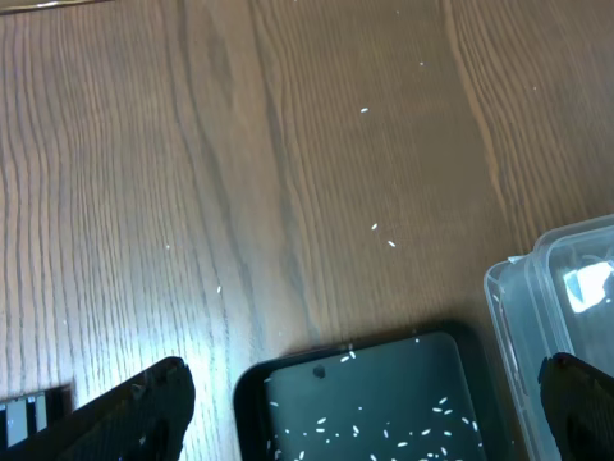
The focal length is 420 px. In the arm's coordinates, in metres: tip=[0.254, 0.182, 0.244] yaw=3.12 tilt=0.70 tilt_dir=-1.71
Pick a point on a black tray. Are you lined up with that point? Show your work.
Black tray: at (370, 388)
Where the gripper would land, going straight down: (330, 345)
Error right in the image ~ 0.033 m
Error up in the image ~ -0.033 m
Image right, in the arm's axes = (cos(yaw), sin(yaw)) = (cos(3.12), sin(3.12)) = (-1.000, 0.022)
Image up, in the arm's axes = (-sin(yaw), cos(yaw)) = (-0.022, -1.000)
Move = error right * image right + error up * image up = 0.033 * (-1.000, 0.022) + (-0.033) * (-0.022, -1.000) = (-0.032, 0.034) m
Goal = tip + move = (0.254, 0.182) + (-0.032, 0.034) = (0.222, 0.216) m
Distance to move = sqrt((-0.032)**2 + 0.034**2) = 0.047 m
Lined up (within 0.02 m)? 0.047 >= 0.02, so no
